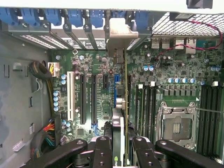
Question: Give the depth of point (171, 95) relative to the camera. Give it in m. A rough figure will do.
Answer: approx. 0.26 meters

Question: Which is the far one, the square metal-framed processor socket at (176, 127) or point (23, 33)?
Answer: the square metal-framed processor socket at (176, 127)

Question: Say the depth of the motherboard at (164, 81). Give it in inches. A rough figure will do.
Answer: approx. 10 inches

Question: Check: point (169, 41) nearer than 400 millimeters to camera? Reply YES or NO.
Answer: YES

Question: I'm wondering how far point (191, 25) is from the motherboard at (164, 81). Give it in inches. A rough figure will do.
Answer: approx. 4 inches

